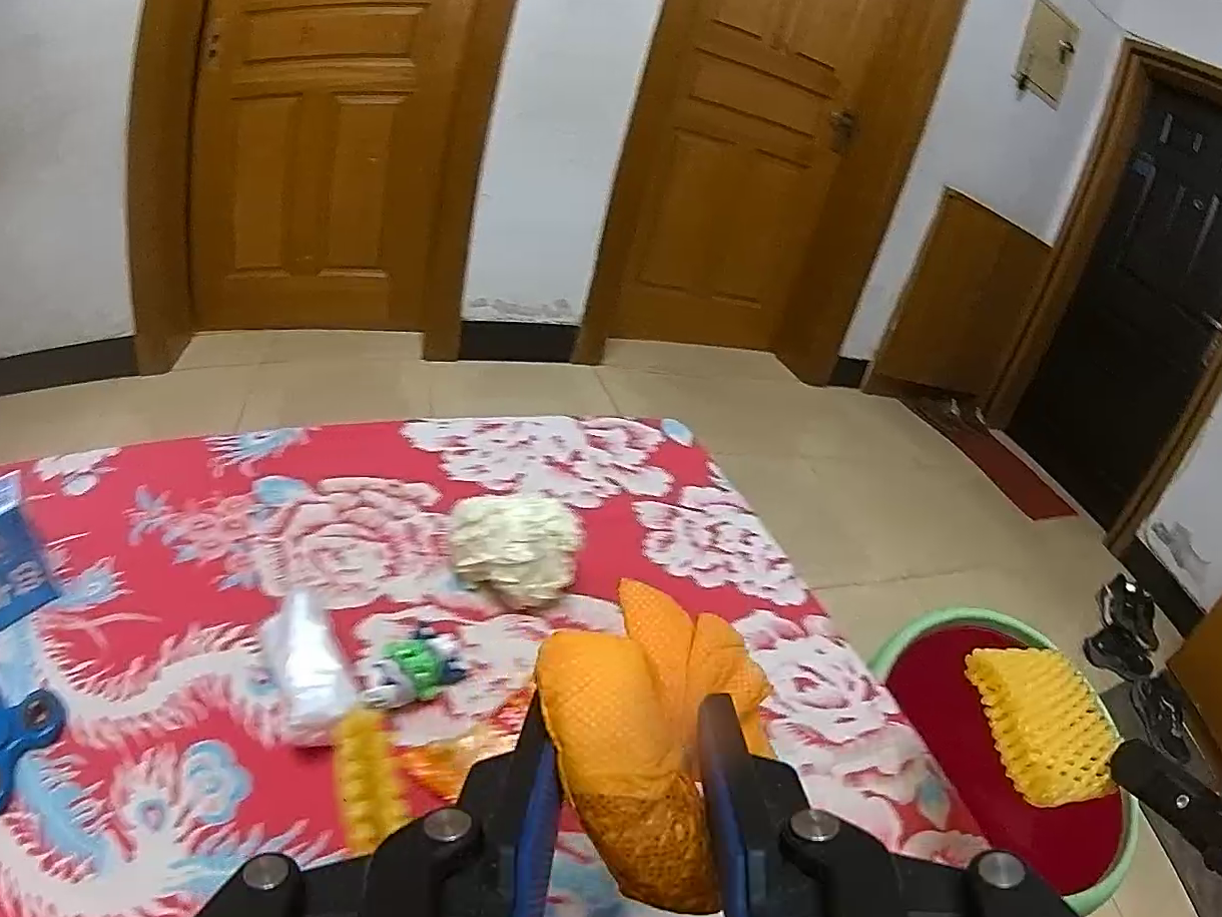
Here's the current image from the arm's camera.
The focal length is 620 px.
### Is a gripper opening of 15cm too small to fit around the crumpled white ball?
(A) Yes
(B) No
B

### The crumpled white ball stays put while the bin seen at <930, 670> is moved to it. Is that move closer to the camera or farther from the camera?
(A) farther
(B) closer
B

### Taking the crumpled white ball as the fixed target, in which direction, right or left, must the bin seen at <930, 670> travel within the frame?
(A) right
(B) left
B

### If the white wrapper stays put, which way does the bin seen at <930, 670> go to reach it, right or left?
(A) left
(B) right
A

